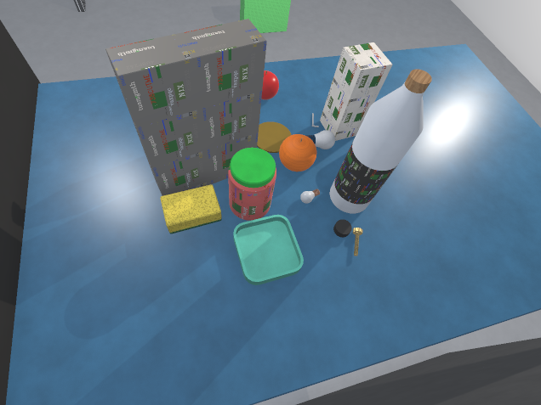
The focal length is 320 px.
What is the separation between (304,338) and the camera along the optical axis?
542mm

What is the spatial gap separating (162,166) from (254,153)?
0.16m

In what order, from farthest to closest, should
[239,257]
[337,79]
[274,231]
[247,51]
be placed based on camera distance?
[337,79] > [274,231] > [239,257] > [247,51]

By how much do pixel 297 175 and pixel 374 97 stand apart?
23.5cm

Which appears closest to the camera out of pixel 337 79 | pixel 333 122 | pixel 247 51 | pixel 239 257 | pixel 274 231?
pixel 247 51

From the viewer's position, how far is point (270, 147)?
74.0cm

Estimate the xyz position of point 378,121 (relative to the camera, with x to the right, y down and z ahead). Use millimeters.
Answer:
(161, -121, 479)

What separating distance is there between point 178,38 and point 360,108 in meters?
0.42

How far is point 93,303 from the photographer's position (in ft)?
1.76

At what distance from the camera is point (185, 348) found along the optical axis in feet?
1.69

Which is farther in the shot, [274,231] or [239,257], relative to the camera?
[274,231]

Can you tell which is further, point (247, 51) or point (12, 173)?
point (12, 173)

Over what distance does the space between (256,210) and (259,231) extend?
0.05m

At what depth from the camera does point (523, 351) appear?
834 millimetres

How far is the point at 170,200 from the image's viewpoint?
1.991 ft

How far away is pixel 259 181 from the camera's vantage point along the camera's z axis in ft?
1.75

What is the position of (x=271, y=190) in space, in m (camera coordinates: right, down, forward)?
(0.002, -0.022, 0.580)

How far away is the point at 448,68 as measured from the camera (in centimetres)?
96.9

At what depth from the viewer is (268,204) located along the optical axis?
0.62 meters

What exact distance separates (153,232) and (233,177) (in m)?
0.20

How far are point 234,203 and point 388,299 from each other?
33.8 centimetres

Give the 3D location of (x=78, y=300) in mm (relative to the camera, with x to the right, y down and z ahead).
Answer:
(-323, 165, 537)

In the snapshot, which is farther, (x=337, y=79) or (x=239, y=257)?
(x=337, y=79)
